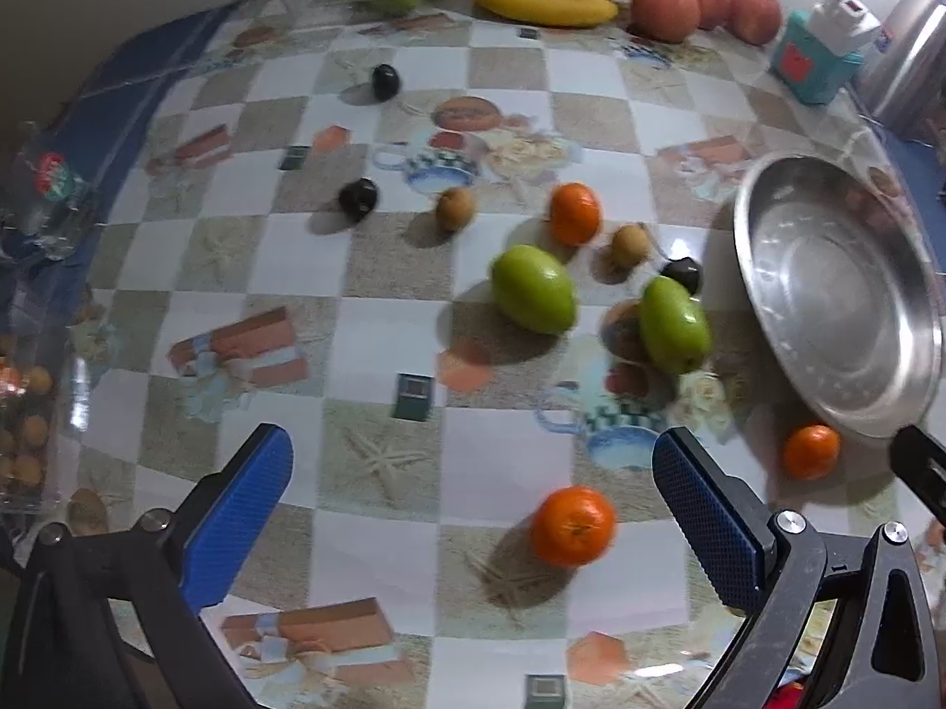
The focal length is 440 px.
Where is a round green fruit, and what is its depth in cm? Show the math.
Position in the image: (533, 291)
Endpoints: (499, 255), (570, 326)
Apparent size = √((570 − 499)² + (326 − 255)²) = 100 px
Physical size ≈ 5.2 cm
Depth = focal length × physical size ÷ apparent size = 440 × 5.2 ÷ 100 = 22.9 cm
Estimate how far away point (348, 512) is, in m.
0.20
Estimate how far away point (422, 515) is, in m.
0.20
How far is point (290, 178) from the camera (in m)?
0.29
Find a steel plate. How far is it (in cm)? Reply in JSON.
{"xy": [841, 291], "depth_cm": 24.7}
